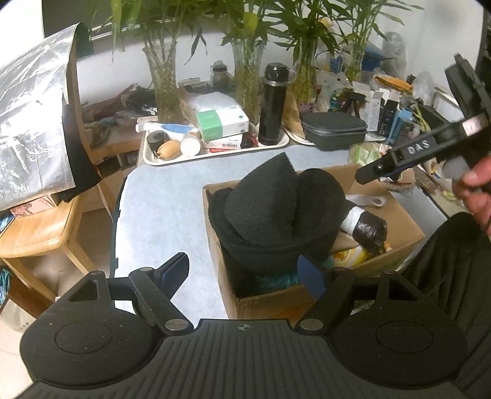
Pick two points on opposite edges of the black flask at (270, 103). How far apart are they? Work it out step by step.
Actual size ≈ 6.0 cm
Endpoints: (261, 102), (284, 105)
Size in the image = √((284 - 261)² + (105 - 102)²) = 23 px
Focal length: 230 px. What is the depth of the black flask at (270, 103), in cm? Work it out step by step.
Depth = focal length · actual size / size in the image = 230 · 6.0 / 23 = 60.0 cm
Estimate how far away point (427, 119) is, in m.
0.59
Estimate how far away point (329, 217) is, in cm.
19.9
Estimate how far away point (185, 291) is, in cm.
35.0
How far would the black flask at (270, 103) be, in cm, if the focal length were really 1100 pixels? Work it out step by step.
Depth = focal length · actual size / size in the image = 1100 · 6.0 / 23 = 287.0 cm
